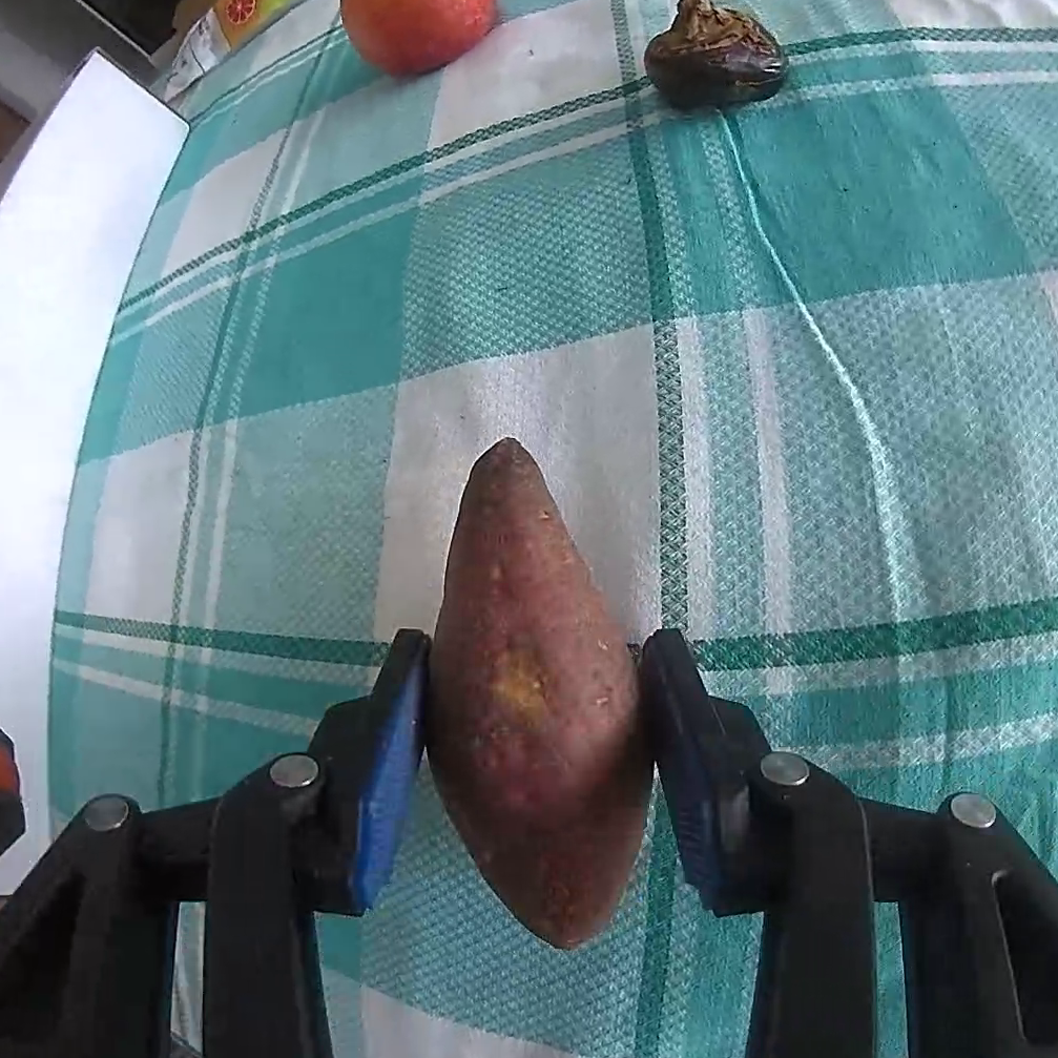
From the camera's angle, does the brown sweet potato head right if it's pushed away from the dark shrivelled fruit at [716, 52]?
no
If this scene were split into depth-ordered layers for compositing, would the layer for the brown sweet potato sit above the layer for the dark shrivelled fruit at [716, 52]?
yes
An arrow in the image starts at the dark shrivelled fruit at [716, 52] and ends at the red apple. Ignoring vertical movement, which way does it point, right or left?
left
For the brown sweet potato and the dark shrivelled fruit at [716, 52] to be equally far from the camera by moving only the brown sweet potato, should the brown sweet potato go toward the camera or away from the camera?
away from the camera
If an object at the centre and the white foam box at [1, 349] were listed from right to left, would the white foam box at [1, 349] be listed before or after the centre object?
after
